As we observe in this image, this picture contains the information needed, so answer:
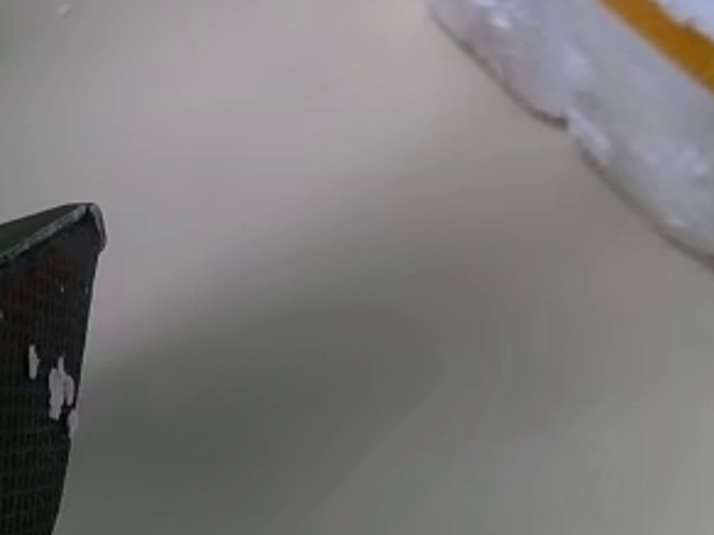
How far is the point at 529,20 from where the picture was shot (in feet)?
0.901

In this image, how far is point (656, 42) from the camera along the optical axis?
0.730ft

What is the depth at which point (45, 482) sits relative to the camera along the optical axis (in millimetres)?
81

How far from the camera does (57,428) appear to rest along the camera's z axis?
85 millimetres

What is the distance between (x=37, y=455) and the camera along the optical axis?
0.261ft

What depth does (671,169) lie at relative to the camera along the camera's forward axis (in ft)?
0.835

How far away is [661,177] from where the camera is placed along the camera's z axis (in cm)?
26.3

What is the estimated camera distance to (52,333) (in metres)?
0.084

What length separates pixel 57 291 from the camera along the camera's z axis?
86 millimetres
